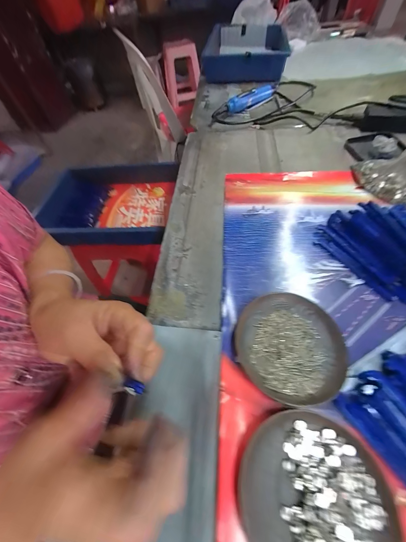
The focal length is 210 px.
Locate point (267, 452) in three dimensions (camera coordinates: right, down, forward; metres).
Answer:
(0.058, 0.162, 0.190)

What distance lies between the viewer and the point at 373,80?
63.9 cm

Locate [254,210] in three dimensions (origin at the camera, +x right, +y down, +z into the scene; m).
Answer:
(0.091, -0.107, 0.370)

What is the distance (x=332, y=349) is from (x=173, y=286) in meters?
0.21

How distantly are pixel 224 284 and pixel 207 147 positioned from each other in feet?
1.25

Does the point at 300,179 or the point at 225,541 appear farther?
the point at 300,179

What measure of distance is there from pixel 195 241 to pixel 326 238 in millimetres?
202

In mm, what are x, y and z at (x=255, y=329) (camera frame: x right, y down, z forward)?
(63, 69, 252)

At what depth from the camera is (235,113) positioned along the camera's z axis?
58.5 cm

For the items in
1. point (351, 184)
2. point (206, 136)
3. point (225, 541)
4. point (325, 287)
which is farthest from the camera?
point (206, 136)

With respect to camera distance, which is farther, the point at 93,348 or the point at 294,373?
the point at 294,373

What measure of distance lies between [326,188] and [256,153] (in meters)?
0.18

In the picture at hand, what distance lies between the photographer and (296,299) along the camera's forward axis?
0.862ft

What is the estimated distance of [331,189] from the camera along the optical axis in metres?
0.39

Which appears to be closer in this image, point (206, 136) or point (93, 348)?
point (93, 348)

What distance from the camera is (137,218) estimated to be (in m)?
0.64

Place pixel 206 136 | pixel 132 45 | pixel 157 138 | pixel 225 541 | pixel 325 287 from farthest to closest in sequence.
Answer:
pixel 157 138, pixel 132 45, pixel 206 136, pixel 325 287, pixel 225 541

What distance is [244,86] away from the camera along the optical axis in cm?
70.7

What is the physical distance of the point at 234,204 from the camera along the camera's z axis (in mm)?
381

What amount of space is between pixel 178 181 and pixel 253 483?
457 millimetres

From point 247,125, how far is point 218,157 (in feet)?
0.56

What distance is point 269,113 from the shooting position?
563 millimetres

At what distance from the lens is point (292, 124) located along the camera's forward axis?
53.0 cm
